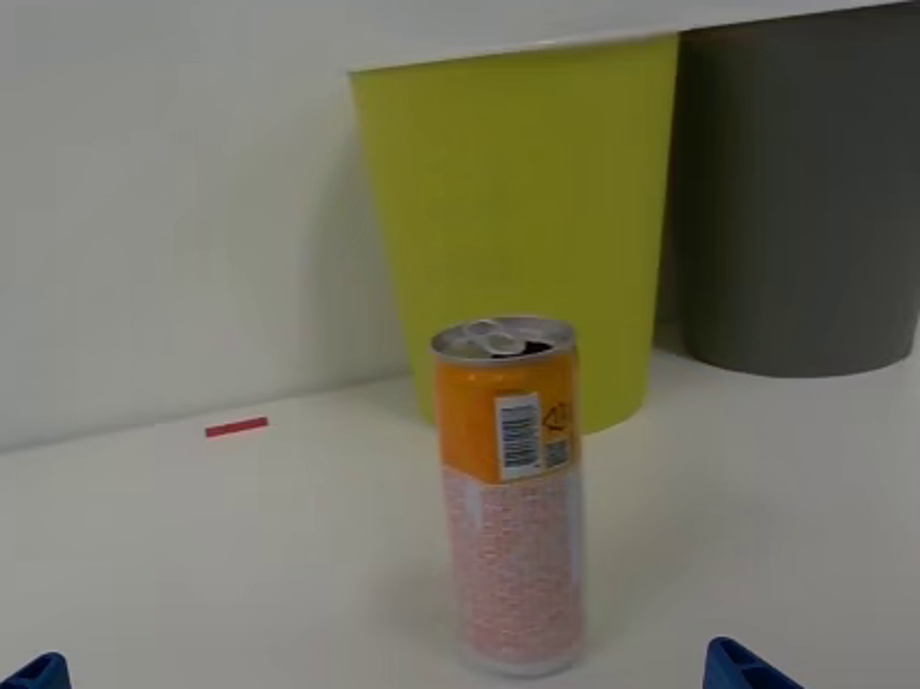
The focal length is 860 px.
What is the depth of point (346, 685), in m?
0.34
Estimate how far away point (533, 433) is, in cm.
29.3
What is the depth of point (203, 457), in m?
0.58
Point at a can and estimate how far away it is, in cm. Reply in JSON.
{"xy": [507, 411], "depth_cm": 28.9}
